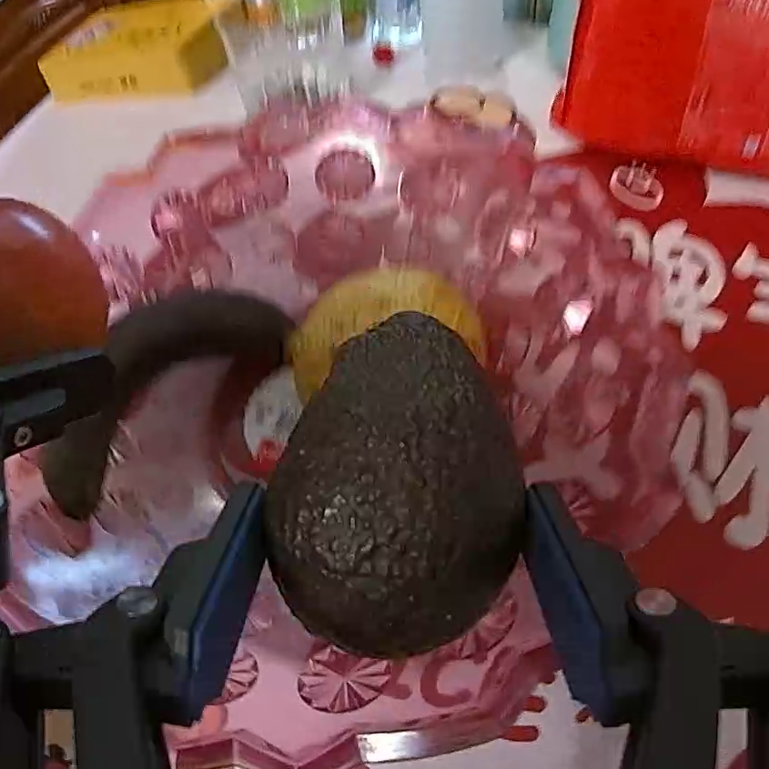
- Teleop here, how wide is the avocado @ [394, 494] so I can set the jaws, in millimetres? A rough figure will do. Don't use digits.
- Fifty-six millimetres
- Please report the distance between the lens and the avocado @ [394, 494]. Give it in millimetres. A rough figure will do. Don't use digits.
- One hundred two millimetres
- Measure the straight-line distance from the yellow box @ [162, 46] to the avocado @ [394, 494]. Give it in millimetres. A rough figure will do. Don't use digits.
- Four hundred eleven millimetres
